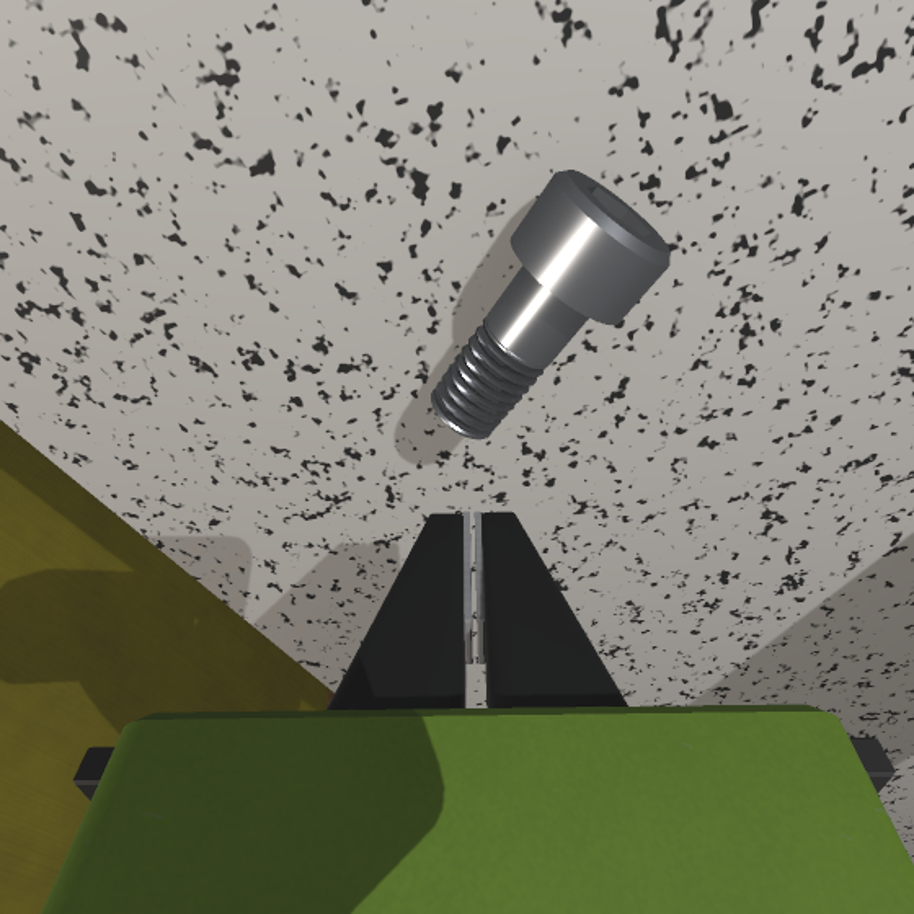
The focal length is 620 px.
Q1. What's the distance to the bolt from the camera position? (Unit: inches)
A1. Estimated at 5.3 inches.

Q2. With 4 inches more along my pointing direction, would I still be short of point (674, 451)? Yes or no?
A2. No

Q3. Say whether point (496, 152) is less than 6 inches from the pincer tips. Yes or no?
A3. Yes

Q4. Give the lateral move that would center the gripper on point (674, 451). (Unit: inches)
A4. Maybe 2.5 inches right.

Q5. Quick sanity check: is point (784, 523) closer than 7.6 inches to the end effector tips? Yes or no?
A5. Yes

Q6. What direction, left or right, puts the gripper in line with the bolt?
A6. That's right.

